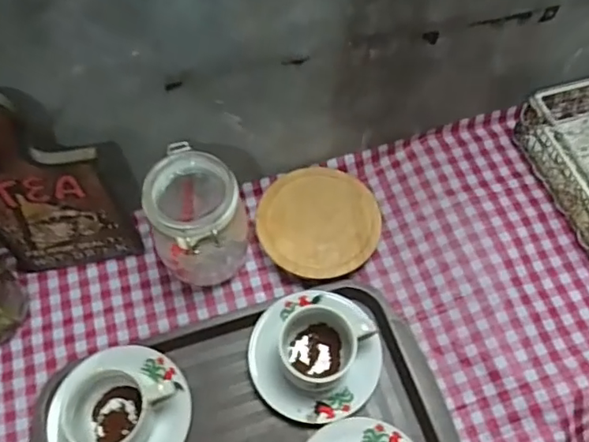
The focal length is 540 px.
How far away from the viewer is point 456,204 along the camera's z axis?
2.243 feet

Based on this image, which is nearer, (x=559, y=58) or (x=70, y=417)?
(x=70, y=417)

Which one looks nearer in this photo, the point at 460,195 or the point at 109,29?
the point at 109,29

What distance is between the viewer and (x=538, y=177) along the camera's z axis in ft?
2.281

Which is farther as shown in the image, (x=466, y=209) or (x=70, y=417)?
(x=466, y=209)

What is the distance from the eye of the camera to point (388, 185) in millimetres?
720

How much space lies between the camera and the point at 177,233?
0.538 metres

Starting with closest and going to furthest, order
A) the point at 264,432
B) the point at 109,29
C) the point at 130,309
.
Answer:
1. the point at 109,29
2. the point at 264,432
3. the point at 130,309

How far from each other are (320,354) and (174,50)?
14.05 inches

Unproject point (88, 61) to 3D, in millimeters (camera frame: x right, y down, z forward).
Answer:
(-182, -142, 479)

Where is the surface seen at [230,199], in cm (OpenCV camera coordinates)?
(-6.6, -2.2, 56.0)

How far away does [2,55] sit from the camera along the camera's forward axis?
0.458 m

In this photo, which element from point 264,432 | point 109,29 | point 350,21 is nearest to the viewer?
point 109,29

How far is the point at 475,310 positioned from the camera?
24.72 inches

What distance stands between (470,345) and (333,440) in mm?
189

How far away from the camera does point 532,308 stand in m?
0.620

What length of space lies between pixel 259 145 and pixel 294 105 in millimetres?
77

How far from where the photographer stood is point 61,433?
1.814ft

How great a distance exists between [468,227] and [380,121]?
0.171 m

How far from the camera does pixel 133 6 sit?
44.8 centimetres

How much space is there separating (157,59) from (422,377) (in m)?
0.432

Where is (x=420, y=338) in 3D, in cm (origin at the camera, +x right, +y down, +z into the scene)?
(14.8, 13.9, 63.6)

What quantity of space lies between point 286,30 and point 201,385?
383 mm
